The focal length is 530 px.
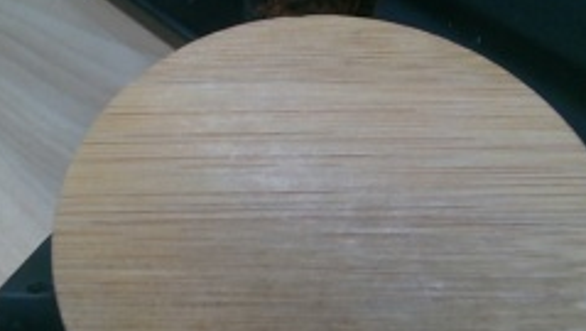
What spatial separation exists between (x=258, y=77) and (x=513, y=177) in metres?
0.033

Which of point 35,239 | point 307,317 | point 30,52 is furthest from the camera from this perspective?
point 30,52

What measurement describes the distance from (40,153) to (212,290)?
180mm

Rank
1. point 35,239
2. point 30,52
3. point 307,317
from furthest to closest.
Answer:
point 30,52
point 35,239
point 307,317

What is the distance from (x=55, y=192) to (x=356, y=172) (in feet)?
0.553

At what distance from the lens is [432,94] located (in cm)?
6.8

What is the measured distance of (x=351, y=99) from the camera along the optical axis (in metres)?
0.067

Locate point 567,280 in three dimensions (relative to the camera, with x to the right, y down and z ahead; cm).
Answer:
(2.8, 1.2, 5.6)

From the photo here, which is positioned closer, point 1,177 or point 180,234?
point 180,234

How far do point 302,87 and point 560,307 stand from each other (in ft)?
0.124

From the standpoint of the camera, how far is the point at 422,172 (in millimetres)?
62

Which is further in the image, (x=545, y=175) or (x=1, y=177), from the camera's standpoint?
(x=1, y=177)

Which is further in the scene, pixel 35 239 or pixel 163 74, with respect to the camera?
pixel 35 239

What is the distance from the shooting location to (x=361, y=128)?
0.212 ft

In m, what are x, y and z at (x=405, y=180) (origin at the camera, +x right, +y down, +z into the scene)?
(0.013, 0.002, 0.061)

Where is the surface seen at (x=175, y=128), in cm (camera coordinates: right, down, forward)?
(-1.4, -0.4, 6.3)

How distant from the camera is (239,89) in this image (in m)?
0.067

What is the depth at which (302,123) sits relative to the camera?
65 millimetres

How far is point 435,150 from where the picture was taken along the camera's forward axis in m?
0.064

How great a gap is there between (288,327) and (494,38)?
0.811 ft

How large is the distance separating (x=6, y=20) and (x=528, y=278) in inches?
10.26

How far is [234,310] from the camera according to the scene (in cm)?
5.2

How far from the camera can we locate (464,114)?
67 mm
